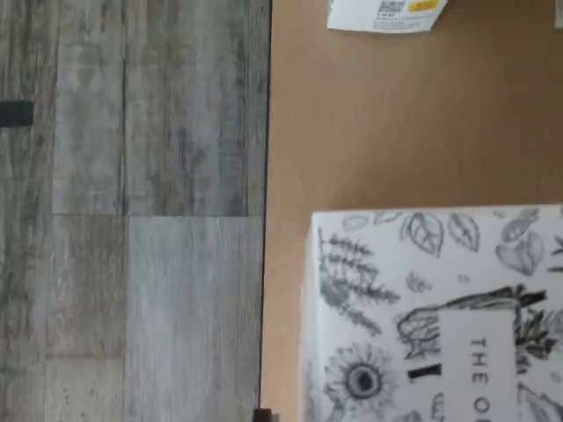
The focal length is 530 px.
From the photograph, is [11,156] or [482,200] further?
[11,156]

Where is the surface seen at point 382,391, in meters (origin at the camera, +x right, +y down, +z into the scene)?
(0.019, 0.035, 0.108)

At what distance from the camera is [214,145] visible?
0.373 m

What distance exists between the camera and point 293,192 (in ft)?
0.972

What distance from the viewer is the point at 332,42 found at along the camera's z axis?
0.301 meters

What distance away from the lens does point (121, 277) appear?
1.201ft

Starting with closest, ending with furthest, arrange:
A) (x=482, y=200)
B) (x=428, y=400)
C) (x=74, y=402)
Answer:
(x=428, y=400)
(x=482, y=200)
(x=74, y=402)

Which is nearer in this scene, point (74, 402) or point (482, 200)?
point (482, 200)

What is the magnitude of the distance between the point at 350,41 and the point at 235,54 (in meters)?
0.108

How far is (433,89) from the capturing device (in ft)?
0.979

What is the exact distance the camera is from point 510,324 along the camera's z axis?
10.7 centimetres

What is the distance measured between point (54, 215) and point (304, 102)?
0.640 feet

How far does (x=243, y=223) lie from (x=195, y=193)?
0.129ft

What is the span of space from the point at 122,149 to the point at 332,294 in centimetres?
29.7

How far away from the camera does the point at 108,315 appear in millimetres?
364

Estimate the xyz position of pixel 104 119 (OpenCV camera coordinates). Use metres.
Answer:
(-0.130, -0.071, 0.374)

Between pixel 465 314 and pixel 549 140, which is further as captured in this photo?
pixel 549 140

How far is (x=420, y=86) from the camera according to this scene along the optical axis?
298mm

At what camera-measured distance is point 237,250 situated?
368 millimetres

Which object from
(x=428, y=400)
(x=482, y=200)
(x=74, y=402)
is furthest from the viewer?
(x=74, y=402)

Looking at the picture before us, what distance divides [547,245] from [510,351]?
0.023 metres

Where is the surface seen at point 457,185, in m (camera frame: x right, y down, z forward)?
(0.094, -0.020, 0.295)

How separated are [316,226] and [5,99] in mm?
343
